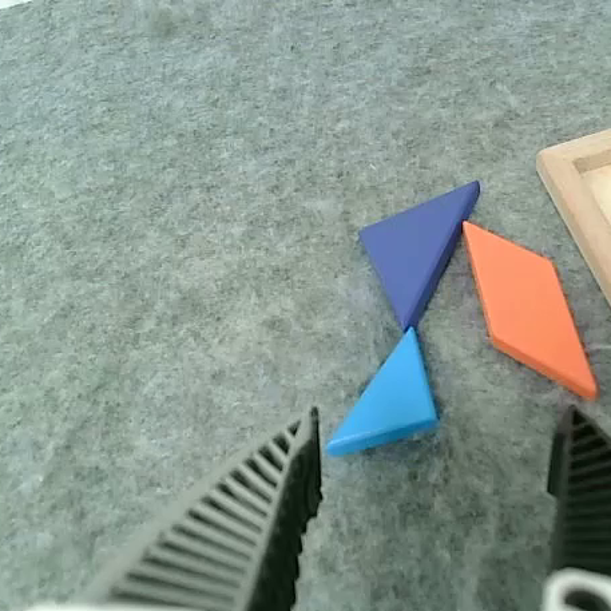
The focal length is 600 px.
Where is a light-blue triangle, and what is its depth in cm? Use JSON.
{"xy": [389, 399], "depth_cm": 18.1}
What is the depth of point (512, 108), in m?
0.244
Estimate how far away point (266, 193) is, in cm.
24.6
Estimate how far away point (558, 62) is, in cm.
25.3
